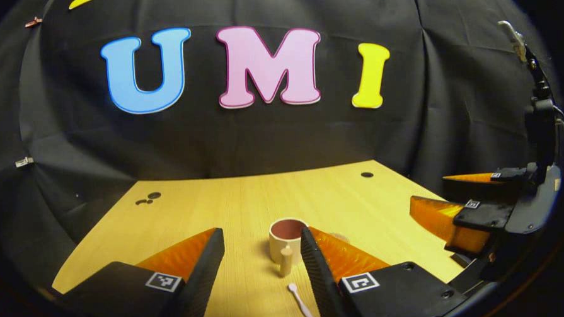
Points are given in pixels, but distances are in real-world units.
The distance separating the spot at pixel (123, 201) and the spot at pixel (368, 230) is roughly 0.767 metres.
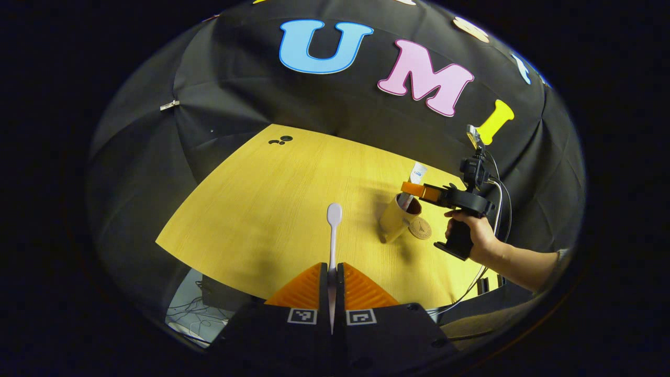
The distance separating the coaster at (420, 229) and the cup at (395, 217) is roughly 0.148 metres.
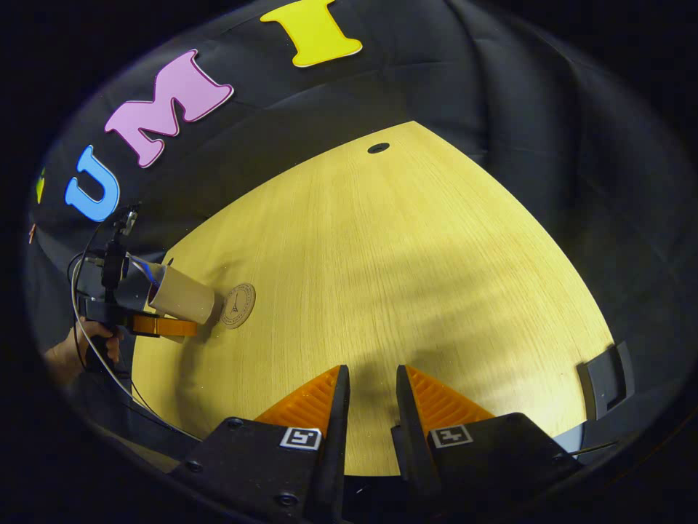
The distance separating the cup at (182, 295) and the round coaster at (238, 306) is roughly 0.101 metres.
